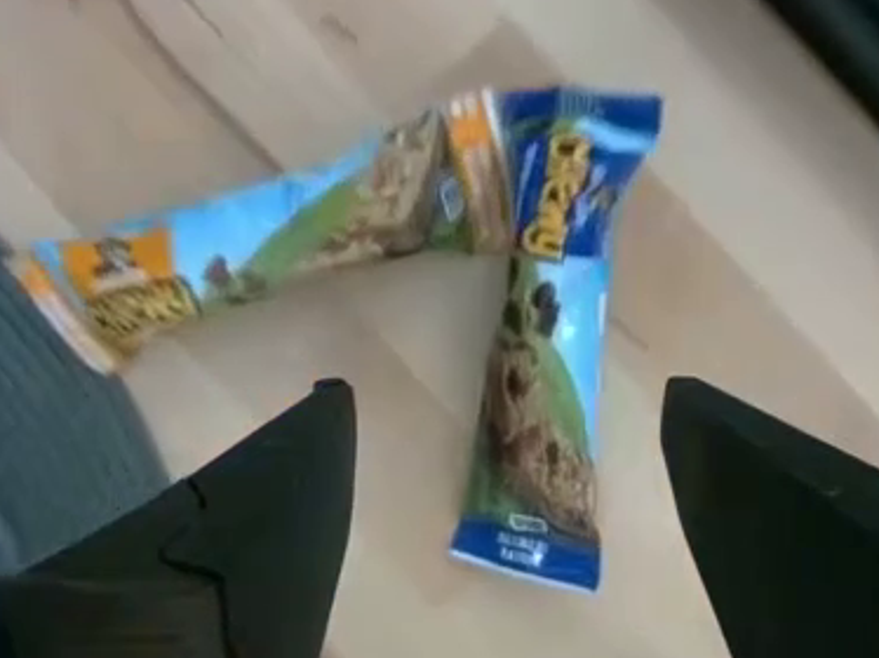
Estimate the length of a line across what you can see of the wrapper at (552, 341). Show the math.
Physical size ≈ 12.9 cm
Edges: (526, 576), (580, 90)
Size in the image = sqrt((580 - 526)^2 + (576 - 90)^2) = 489 px
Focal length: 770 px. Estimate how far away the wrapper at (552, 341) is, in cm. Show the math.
Depth = focal length * physical size / size in the image = 770 * 12.9 / 489 = 20.3 cm
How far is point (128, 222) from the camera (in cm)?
21.9
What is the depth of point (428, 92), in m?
0.21
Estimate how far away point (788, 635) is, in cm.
7.7
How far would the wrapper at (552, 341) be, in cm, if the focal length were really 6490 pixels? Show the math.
Depth = focal length * physical size / size in the image = 6490 * 12.9 / 489 = 171.2 cm
